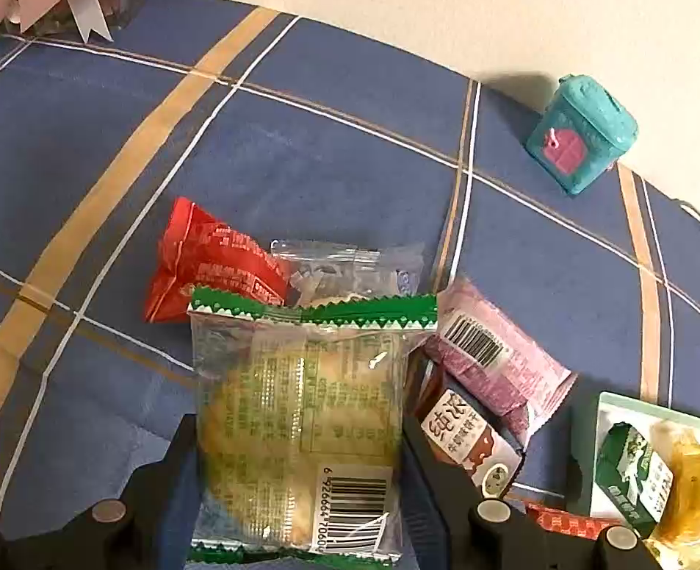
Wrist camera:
What distance separates the teal toy box at 583,132 from the camera in metres? Digits only.

0.34

Estimate the distance from the camera to the spot at pixel 252,248. Give it in metres. Digits only.

0.22

For this image, determine the depth of the spot at pixel 614,103. Give it in metres. Digits only.

0.34

How far is the spot at pixel 623,28 from where the picture was taken in metres? Digits only.

0.33

Which lies at the greater depth: the spot at pixel 417,54 or the spot at pixel 172,563?

spot at pixel 417,54

I'd like to know which is nearer the camera: the spot at pixel 632,209 or the spot at pixel 106,404.

spot at pixel 106,404

